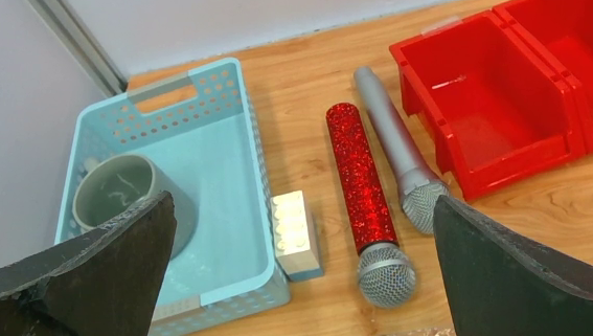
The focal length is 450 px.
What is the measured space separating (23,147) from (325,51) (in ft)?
1.319

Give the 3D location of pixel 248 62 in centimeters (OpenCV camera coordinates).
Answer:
(-7.0, -15.5, 66.1)

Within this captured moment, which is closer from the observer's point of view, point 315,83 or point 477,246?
point 477,246

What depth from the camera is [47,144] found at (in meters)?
0.585

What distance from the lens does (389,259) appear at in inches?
14.92

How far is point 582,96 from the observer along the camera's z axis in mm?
393

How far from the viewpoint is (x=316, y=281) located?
43.8 centimetres

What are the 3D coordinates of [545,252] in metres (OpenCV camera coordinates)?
(0.054, 0.018, 0.096)

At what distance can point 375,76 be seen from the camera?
541mm

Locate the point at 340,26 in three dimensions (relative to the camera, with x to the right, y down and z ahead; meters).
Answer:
(0.065, -0.209, 0.662)

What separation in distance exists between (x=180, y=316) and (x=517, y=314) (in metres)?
0.328

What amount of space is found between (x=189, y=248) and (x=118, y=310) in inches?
15.70

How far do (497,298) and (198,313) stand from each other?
1.119ft

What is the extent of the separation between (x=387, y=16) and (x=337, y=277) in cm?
40.1

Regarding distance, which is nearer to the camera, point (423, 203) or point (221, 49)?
point (423, 203)

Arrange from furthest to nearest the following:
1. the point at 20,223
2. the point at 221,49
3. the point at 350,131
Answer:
the point at 221,49 → the point at 20,223 → the point at 350,131

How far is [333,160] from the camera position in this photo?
20.32 inches

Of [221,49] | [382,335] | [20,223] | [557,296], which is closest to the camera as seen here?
[557,296]

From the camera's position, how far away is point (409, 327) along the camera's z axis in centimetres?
39.2

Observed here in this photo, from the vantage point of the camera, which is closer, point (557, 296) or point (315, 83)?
point (557, 296)

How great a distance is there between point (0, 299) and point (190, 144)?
1.747 feet

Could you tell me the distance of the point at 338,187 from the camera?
0.494 m

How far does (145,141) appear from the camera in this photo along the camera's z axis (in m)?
0.610
